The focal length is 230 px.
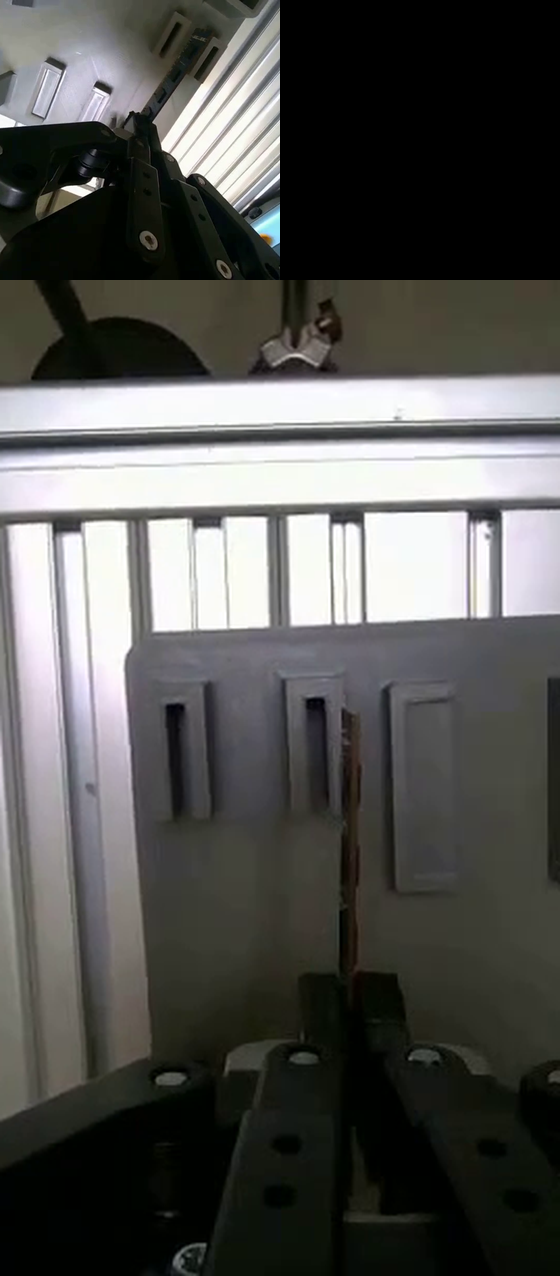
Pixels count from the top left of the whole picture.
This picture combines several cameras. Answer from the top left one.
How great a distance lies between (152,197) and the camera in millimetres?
81

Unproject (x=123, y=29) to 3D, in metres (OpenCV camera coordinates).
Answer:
(-0.014, -0.094, 0.196)

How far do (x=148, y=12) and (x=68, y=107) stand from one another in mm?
113

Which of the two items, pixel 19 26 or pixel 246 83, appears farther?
pixel 246 83

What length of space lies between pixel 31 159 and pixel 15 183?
0.01m

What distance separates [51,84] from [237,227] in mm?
187

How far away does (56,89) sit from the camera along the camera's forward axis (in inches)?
8.45

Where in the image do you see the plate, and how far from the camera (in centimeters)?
[93, 47], 20.1 centimeters

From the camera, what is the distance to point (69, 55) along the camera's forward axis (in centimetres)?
20.3

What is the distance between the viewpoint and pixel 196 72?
0.20 metres

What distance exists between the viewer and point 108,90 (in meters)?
0.22

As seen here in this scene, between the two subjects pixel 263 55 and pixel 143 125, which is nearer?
pixel 143 125

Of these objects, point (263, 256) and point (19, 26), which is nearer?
point (263, 256)

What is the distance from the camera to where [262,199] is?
1.007 ft

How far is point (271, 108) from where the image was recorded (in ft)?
0.81

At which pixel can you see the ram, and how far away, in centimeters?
(171, 79), 15.3 centimeters

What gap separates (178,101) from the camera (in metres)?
0.23

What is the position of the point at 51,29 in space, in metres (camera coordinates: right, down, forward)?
(-0.076, -0.094, 0.192)

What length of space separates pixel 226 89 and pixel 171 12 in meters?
0.09
